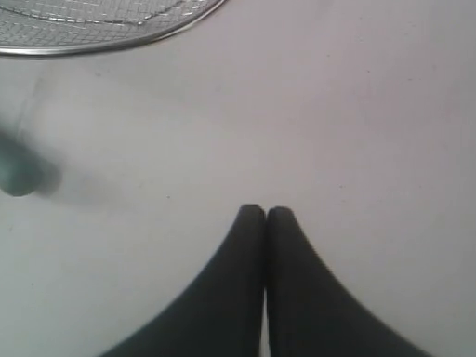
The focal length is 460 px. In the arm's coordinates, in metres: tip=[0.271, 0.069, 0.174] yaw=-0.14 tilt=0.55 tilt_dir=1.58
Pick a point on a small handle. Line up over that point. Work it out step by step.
Small handle: pixel (5, 162)
Going straight down, the gripper lands at: (283, 218)
Gap right in the image ≈ -0.174 m
Gap up in the image ≈ 0.032 m
Image right, in the arm's axes = (cos(yaw), sin(yaw)) = (cos(-0.14), sin(-0.14)) = (0.990, -0.140)
Image up, in the arm's axes = (-sin(yaw), cos(yaw)) = (0.140, 0.990)
Move = gap right × image right + gap up × image up = -0.174 × (0.990, -0.140) + 0.032 × (0.140, 0.990) = (-0.168, 0.056) m
Goal = tip + move = (0.271, 0.069) + (-0.168, 0.056) = (0.103, 0.125) m
Length of the move = √((-0.168)² + 0.056²) = 0.177 m
Lined up to begin with (within 0.02 m)? 0.177 ≥ 0.02, so no
